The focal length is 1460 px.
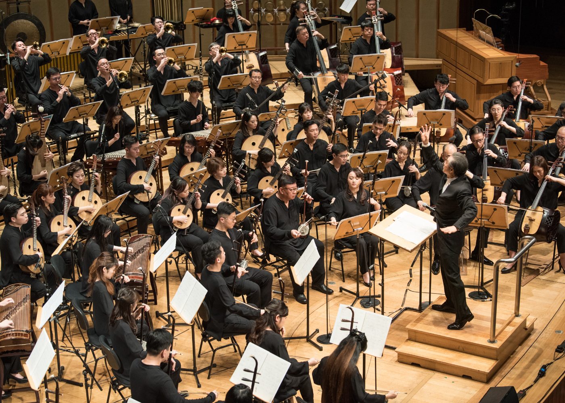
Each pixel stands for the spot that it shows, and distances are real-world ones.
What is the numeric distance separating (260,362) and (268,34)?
68.2 feet

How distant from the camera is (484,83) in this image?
22969 millimetres

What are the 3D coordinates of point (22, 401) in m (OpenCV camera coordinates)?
(-2.13, 1.64, 12.00)

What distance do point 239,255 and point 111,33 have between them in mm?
11493

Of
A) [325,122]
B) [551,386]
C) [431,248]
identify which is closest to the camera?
[551,386]

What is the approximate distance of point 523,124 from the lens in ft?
65.3

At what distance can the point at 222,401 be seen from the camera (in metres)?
9.95

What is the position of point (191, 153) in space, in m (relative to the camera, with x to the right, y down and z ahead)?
(-1.08, -0.57, 17.44)

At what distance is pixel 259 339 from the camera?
34.1 ft

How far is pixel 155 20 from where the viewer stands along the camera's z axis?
906 inches

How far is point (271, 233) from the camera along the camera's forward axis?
1494 centimetres

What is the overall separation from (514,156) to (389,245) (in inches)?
84.2

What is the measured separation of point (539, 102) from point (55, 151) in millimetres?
6746

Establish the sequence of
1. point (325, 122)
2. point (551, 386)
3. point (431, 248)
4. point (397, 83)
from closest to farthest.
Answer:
point (551, 386)
point (431, 248)
point (325, 122)
point (397, 83)

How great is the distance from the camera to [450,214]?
12086 mm

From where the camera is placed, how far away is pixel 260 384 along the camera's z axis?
9414 millimetres

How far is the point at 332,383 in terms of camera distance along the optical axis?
9180 mm

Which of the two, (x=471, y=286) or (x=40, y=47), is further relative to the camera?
(x=40, y=47)

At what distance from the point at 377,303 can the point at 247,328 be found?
2645 millimetres

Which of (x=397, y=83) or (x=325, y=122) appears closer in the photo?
(x=325, y=122)

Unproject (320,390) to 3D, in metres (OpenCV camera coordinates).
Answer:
(0.31, 1.56, 12.08)

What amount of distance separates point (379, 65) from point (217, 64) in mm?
2425

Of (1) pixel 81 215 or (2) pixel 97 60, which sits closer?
(1) pixel 81 215
